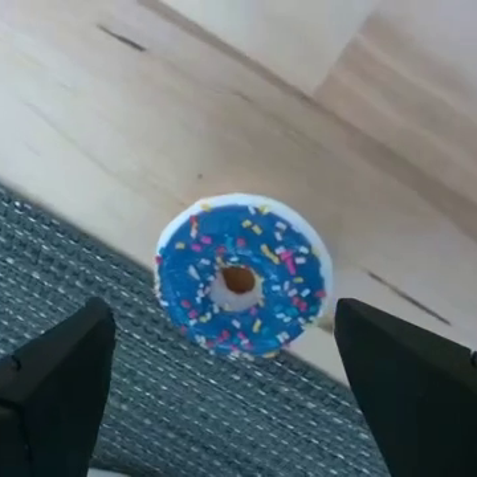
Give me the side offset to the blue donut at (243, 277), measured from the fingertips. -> Right: 0.005 meters
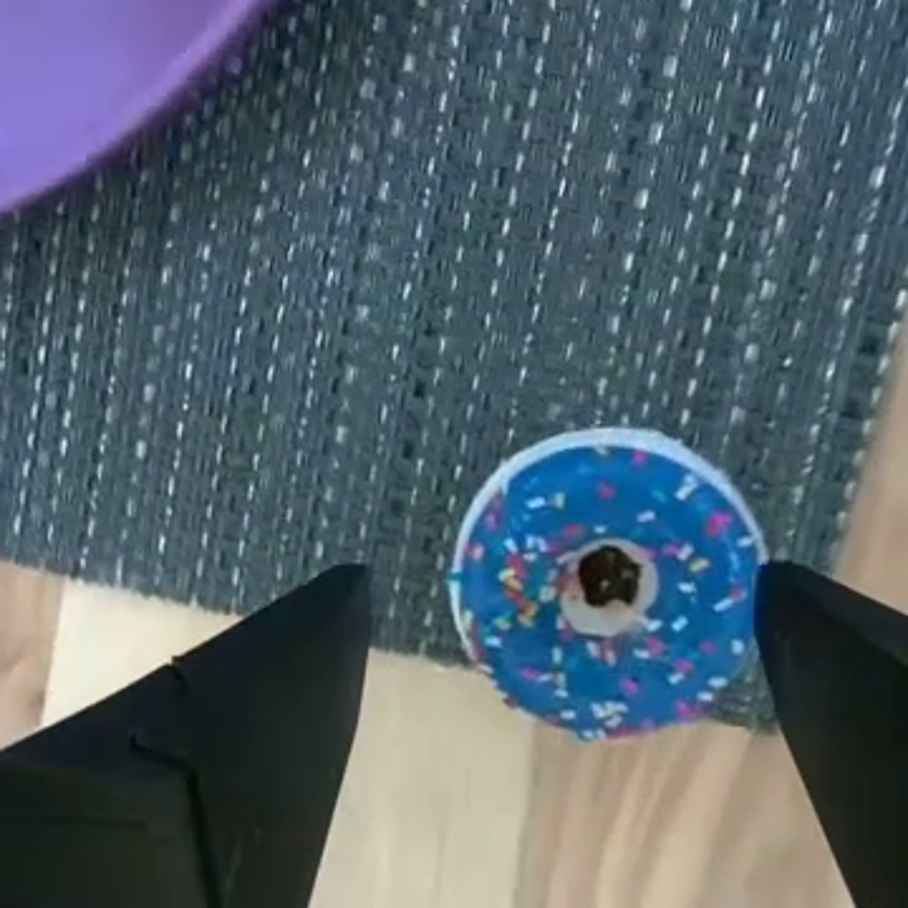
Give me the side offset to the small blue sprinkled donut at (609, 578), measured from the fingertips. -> Right: 0.006 meters
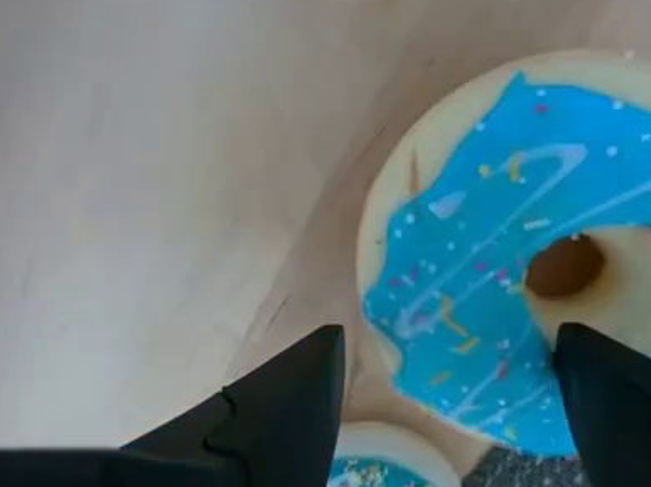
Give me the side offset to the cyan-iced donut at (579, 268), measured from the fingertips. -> Right: 0.028 meters
